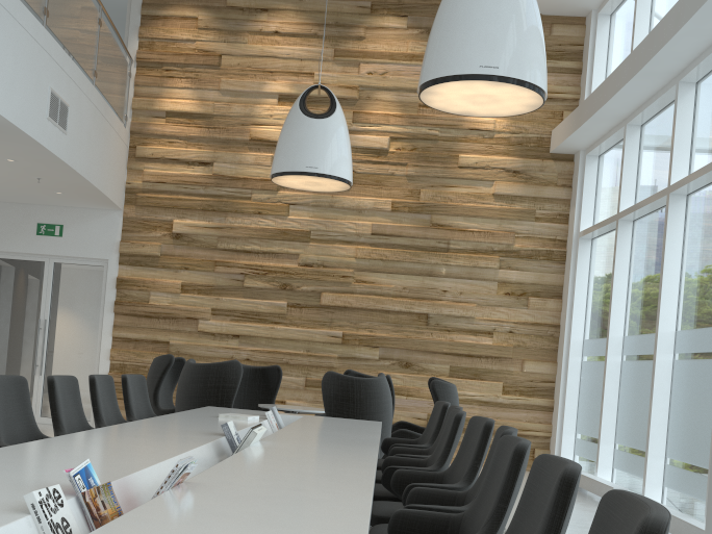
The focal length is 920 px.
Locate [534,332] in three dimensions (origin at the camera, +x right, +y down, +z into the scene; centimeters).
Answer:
(239, 88, 1241)

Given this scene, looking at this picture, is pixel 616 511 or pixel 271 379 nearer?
pixel 616 511

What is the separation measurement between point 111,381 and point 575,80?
8370 millimetres

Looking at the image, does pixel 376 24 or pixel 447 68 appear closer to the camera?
pixel 447 68

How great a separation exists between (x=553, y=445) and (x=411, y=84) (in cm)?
523

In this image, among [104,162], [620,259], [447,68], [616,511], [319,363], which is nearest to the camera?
[616,511]

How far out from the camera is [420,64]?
1293 cm

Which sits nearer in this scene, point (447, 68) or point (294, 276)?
point (447, 68)

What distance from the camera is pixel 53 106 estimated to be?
9475mm

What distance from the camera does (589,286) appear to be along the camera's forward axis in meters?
12.1

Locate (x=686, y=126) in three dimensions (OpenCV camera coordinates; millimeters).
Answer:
(3196, -1346, 9179)

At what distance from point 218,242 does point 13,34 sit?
16.4ft

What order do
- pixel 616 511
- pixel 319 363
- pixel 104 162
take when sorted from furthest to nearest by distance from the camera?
pixel 319 363, pixel 104 162, pixel 616 511

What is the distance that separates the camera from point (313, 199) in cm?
1283

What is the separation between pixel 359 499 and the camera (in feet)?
10.0

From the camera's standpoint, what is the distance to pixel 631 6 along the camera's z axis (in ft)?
38.4

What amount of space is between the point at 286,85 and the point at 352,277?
2.80 meters

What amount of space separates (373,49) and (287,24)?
4.06 ft

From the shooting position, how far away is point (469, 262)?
41.2 ft

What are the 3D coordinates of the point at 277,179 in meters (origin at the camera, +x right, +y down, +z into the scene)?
(-0.83, -0.92, 9.87)

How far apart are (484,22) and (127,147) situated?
807 cm

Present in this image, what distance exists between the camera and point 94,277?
42.9 ft

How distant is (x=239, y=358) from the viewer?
12.6 metres
